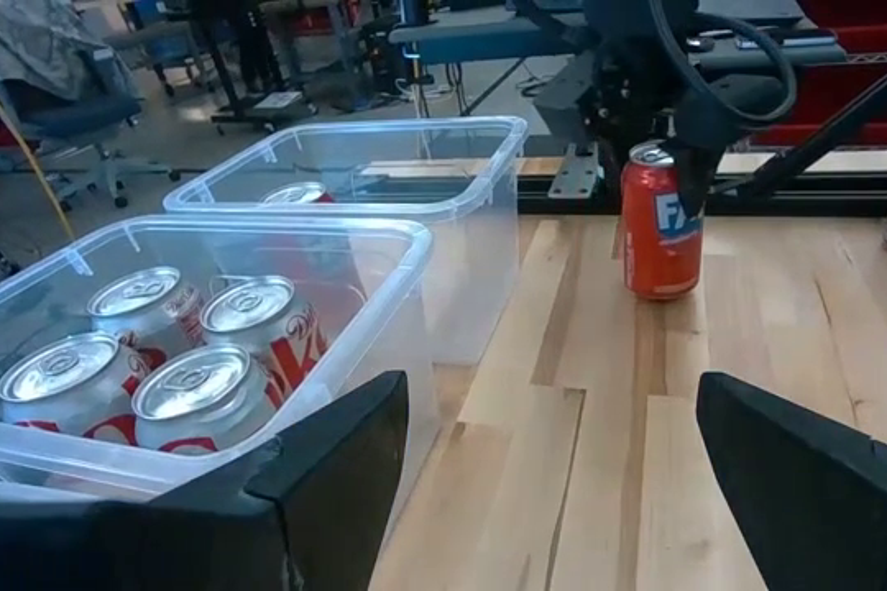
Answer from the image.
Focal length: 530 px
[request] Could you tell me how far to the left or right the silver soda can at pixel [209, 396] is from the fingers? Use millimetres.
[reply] 150 left
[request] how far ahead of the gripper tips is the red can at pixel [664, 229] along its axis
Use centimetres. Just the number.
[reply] 31.1
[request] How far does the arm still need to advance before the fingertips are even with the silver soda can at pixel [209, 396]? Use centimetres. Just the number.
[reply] 12.1
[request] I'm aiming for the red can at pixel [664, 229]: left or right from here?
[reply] right
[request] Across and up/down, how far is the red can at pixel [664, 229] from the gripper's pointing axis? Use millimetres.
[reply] 111 right, 33 down
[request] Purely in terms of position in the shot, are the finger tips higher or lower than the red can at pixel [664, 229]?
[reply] lower
